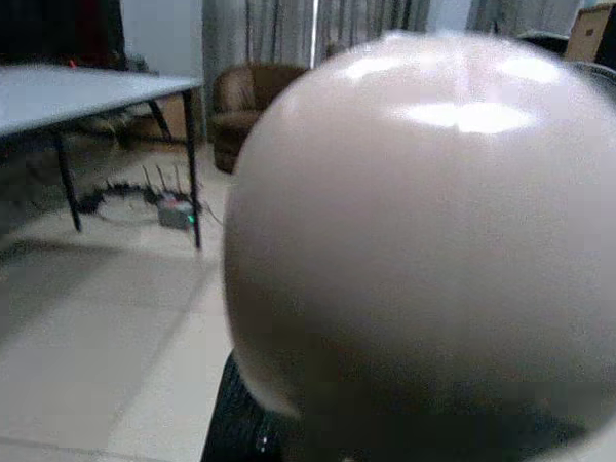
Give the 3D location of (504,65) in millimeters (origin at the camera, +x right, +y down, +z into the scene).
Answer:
(31, -26, 64)

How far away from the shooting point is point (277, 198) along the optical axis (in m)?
0.064

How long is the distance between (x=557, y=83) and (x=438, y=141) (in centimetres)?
2.4

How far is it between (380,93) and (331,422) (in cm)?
5.2

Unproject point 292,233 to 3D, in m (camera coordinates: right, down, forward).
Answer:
(-0.002, 0.000, 0.063)

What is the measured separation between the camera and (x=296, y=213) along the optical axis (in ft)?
0.202

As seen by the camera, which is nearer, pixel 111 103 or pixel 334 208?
pixel 334 208

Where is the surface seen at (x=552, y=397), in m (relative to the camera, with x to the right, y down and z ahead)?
(0.036, 0.025, 0.061)

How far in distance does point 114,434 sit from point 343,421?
1.006m

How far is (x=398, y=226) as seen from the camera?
56 millimetres

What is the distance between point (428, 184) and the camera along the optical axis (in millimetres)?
55

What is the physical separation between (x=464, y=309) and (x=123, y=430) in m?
1.025

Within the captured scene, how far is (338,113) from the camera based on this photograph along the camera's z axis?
63mm

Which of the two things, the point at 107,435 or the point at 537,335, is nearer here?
the point at 537,335

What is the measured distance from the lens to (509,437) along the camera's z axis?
2.49 inches

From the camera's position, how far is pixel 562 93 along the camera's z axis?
6.2 centimetres

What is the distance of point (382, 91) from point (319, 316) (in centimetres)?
3.5

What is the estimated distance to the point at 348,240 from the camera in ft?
0.188

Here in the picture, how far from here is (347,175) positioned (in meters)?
0.057

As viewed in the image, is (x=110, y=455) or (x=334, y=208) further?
(x=110, y=455)

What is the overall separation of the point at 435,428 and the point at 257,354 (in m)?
0.031
